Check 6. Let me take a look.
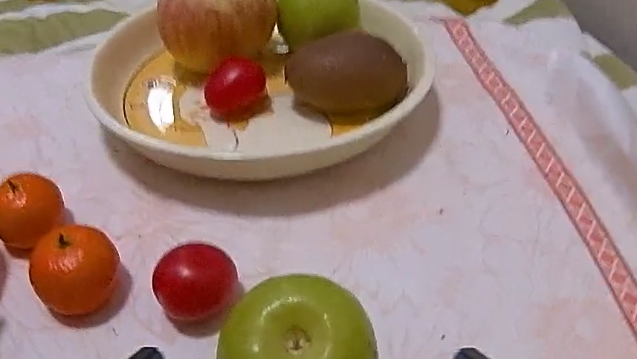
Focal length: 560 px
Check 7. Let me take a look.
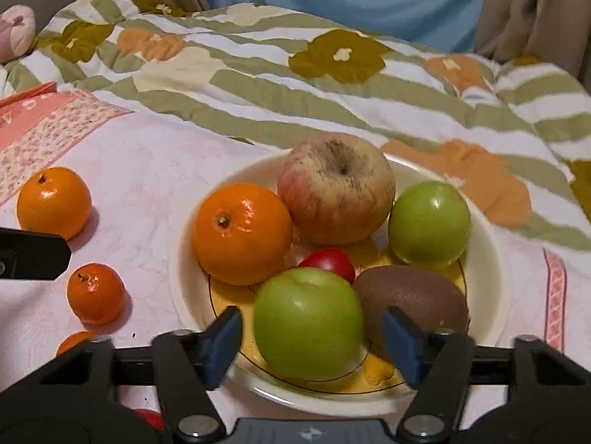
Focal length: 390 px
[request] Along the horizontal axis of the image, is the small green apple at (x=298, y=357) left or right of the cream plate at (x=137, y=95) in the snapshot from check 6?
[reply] right
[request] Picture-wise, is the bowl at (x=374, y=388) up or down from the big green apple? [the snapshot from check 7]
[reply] down
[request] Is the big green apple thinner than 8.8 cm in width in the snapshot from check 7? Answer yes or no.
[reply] yes
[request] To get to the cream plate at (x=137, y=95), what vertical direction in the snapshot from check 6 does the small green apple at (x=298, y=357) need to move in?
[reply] up
